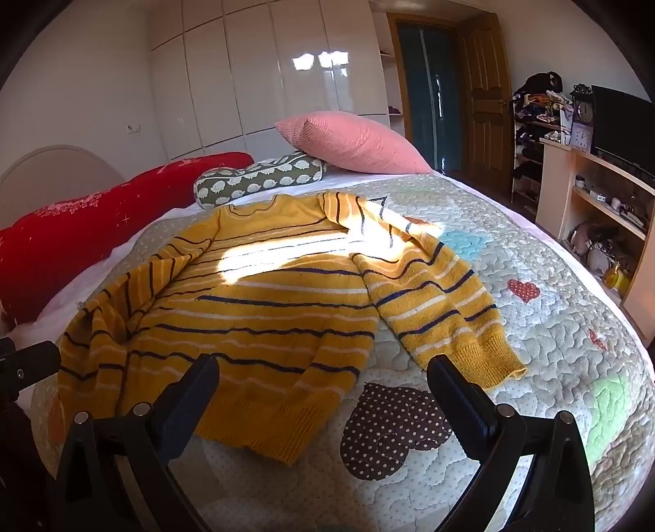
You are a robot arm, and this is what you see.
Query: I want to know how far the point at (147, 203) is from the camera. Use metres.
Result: It's roughly 0.652 metres from the lens.
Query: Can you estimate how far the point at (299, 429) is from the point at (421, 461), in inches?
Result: Estimated: 3.2 inches.
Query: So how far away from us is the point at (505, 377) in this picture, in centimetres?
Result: Depth: 14.2 centimetres.
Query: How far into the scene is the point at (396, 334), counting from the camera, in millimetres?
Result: About 208 millimetres from the camera.
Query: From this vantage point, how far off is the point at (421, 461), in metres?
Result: 0.118 metres, roughly.
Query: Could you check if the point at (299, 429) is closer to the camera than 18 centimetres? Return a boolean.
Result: True
